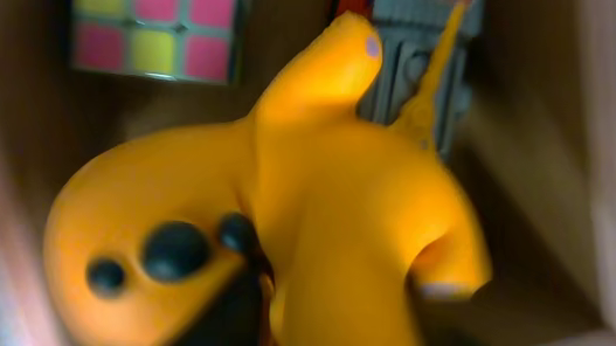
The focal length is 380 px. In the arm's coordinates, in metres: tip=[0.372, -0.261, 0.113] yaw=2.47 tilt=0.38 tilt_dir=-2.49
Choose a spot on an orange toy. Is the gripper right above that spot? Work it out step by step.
Orange toy: pixel (303, 174)
Spot straight below the gripper: (302, 176)
Error right in the picture ≈ -0.004 m
Error up in the picture ≈ 0.025 m
Picture right, in the arm's axes = (cos(yaw), sin(yaw)) = (cos(2.47), sin(2.47)) = (-0.783, 0.622)
Picture up, in the arm's axes = (-sin(yaw), cos(yaw)) = (-0.622, -0.783)
Move = error right * picture right + error up * picture up = -0.004 * (-0.783, 0.622) + 0.025 * (-0.622, -0.783) = (-0.012, -0.022) m
Goal = tip + move = (0.372, -0.261) + (-0.012, -0.022) = (0.360, -0.283) m
Length of the move = sqrt((-0.012)^2 + (-0.022)^2) = 0.025 m
Lined up (within 0.02 m)? 0.025 >= 0.02, so no
